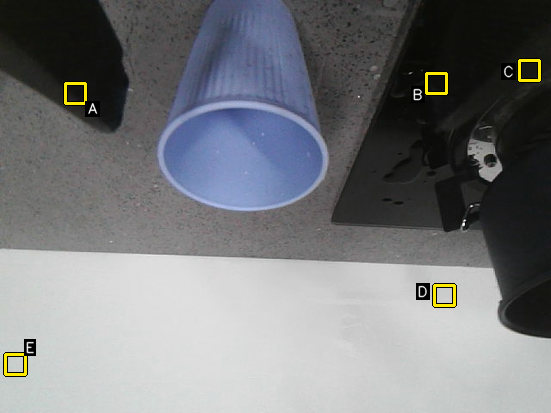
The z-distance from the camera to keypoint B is 94 millimeters.
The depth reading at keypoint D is 532 millimeters.
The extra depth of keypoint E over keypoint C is 382 millimeters.
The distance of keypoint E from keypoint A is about 478 millimeters.
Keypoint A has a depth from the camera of 84 millimeters.
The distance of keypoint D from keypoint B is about 491 millimeters.
